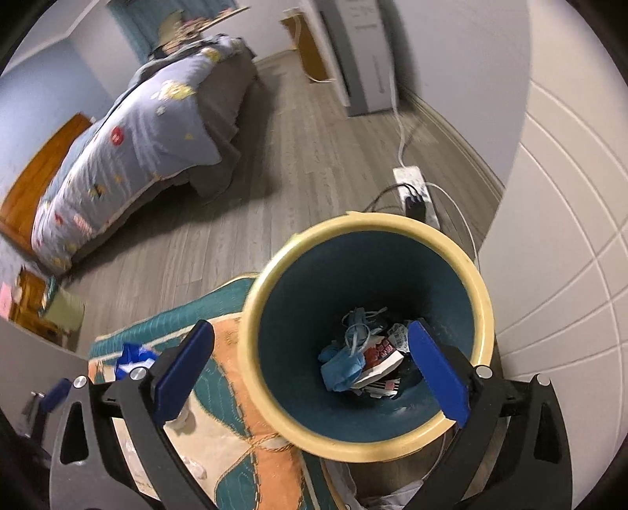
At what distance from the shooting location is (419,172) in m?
0.582

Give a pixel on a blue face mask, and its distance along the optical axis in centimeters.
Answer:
[341,370], 34.8 centimeters

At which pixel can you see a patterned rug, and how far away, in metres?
(235, 451), 0.196 metres

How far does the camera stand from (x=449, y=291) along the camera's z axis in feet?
0.792

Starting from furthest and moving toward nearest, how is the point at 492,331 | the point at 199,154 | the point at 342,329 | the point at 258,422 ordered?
the point at 199,154, the point at 342,329, the point at 258,422, the point at 492,331

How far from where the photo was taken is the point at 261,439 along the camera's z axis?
200 millimetres

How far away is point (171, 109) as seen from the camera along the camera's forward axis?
0.535 meters

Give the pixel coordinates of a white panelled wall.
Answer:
(569,235)

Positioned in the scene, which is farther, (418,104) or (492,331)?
(418,104)

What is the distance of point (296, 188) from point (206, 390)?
62.8 centimetres

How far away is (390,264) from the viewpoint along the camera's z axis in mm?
304

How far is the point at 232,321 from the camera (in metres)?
0.281

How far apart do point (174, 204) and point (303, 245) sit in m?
0.956

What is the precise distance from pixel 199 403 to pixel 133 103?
903 mm

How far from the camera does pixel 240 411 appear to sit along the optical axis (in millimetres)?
220

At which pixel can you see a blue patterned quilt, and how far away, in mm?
(137,145), 603 mm

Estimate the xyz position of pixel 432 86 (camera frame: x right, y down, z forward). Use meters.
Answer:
(0.395, -0.552, 0.565)

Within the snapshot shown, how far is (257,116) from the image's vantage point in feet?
3.869

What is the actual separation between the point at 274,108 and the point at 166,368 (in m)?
1.415

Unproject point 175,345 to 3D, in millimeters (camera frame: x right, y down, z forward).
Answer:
(-195, 127, 292)

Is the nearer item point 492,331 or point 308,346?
point 492,331
